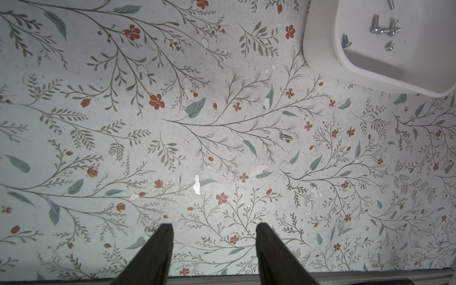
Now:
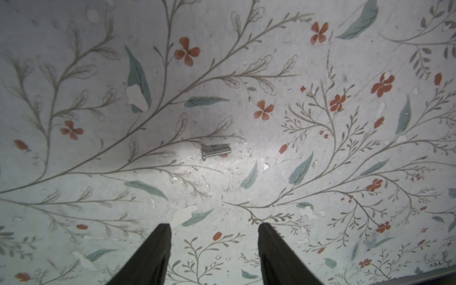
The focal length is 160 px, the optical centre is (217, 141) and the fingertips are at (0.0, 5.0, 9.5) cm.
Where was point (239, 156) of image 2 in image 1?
[294, 144]
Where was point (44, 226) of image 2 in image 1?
[194, 151]
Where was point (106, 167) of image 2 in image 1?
[240, 129]
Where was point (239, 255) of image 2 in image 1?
[275, 211]
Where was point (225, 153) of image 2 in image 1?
[289, 140]
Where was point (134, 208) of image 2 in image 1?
[239, 156]
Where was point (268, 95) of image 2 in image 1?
[311, 120]
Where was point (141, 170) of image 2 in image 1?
[253, 136]
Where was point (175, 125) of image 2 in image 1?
[275, 120]
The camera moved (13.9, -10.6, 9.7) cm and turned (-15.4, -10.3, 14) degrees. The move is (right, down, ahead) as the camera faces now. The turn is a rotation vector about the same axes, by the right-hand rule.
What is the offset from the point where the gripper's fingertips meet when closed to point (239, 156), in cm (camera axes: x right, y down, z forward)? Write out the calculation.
Match in image 1: (294, 144)
Lens distortion: small
Without the rotation = (294, 144) rotated by (15.4, 10.3, -14) degrees = (331, 72)
Parallax in x = 331 - 239 = 92 px
Pixels from centre = 331 - 217 = 114 px
Depth = (focal length × move right - pixels from centre × move ahead) / parallax = (160 × 13.9 - 114 × 9.7) / 92 = (2224 - 1105.8) / 92 = 1118.2 / 92 = 12.2 cm
Right of the camera = (x - centre x) × depth / focal length = (239 - 217) × 12.2 / 160 = 1.7 cm
Down from the camera = (y - centre y) × depth / focal length = (156 - 141) × 12.2 / 160 = 1.1 cm
Offset = (right, down, depth) - fingertips = (1.7, 1.1, 12.2) - (0.0, 5.0, 9.5) = (1.7, -3.9, 2.7) cm
Is that point where the fingertips would close? no
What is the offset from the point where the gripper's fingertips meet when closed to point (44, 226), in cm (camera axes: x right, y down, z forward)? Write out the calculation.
Match in image 1: (194, 151)
Lens distortion: small
Without the rotation = (194, 151) rotated by (15.4, 10.3, -14) degrees = (220, 110)
Parallax in x = 220 - 44 = 176 px
Pixels from centre = 220 - 217 = 3 px
Depth = (focal length × move right - pixels from centre × move ahead) / parallax = (160 × 13.9 - 3 × 9.7) / 176 = (2224 - 29.1) / 176 = 2194.9 / 176 = 12.5 cm
Right of the camera ≈ -13.5 cm
Down from the camera ≈ 6.2 cm
Offset = (right, down, depth) - fingertips = (-13.5, 6.2, 12.5) - (0.0, 5.0, 9.5) = (-13.5, 1.2, 3.0) cm
Is that point where the fingertips would close? no
